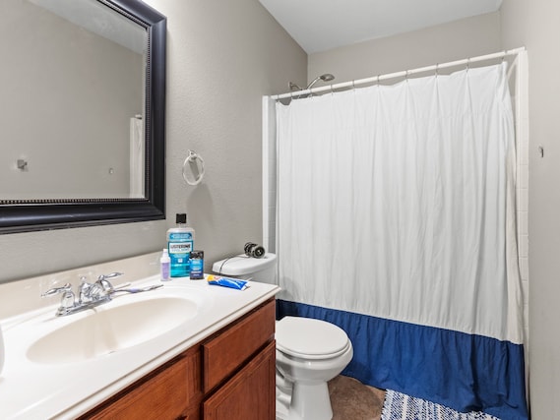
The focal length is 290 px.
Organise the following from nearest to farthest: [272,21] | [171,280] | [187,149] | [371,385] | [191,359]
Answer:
[191,359] < [171,280] < [187,149] < [371,385] < [272,21]

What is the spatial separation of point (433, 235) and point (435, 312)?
0.44 m

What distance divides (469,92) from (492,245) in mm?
820

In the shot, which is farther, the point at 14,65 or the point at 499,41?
the point at 499,41

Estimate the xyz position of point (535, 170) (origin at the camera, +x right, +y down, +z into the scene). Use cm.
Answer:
(116, -18, 127)

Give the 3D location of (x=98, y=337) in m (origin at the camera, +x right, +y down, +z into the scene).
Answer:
(-0.54, 0.38, 0.89)

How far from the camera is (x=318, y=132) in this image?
1933 mm

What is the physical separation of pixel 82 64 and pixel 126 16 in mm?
283

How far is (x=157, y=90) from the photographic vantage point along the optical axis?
4.09ft

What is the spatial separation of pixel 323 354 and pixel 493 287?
3.20ft

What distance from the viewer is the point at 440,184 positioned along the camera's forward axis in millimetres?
1597

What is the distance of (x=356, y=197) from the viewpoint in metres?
1.82

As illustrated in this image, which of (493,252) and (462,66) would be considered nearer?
(493,252)

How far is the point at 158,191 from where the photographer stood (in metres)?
1.26

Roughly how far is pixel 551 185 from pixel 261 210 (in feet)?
4.93

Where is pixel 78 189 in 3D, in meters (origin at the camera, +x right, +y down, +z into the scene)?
(-0.68, -0.07, 1.01)

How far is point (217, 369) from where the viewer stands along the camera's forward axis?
0.82 meters

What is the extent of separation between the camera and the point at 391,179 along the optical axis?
1728mm

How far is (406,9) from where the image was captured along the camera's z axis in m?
2.00

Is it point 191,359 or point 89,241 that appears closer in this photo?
point 191,359

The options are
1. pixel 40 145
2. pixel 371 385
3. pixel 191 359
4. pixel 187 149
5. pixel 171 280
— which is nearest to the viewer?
pixel 191 359

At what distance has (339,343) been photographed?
1.40 meters

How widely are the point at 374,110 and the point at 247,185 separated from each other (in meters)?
0.91
